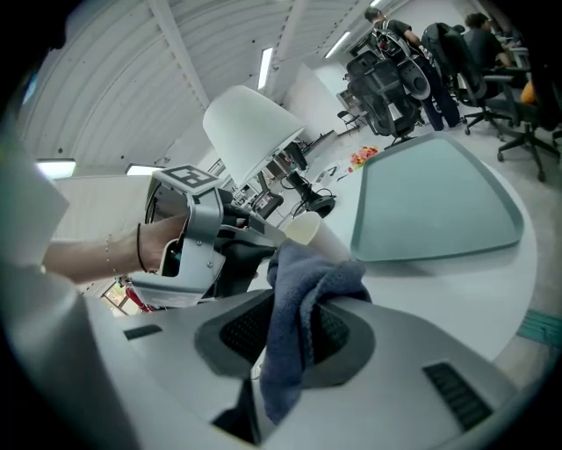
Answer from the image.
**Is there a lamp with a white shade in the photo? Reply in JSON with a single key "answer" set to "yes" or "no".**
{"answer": "yes"}

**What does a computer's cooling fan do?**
It moves air through the computer to carry heat away from its parts.

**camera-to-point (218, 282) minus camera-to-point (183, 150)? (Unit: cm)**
approx. -244.9 cm

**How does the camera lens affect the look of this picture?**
It looks like a wide fisheye view, with curved distortion and dark corners.

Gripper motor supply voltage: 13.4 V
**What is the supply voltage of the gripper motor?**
13.4 V

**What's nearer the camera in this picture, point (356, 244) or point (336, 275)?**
point (336, 275)

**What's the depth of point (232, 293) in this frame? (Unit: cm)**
approx. 13.7 cm

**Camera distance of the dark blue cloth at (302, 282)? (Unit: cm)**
approx. 8.5 cm

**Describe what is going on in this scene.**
A gripper is holding a bluish cloth over a white table that has a tray, a pale cup and a lamp on it. To the left, a person's arm reaches into another gripper-like device. In the background there are office chairs and people in a large room with a ribbed ceiling.

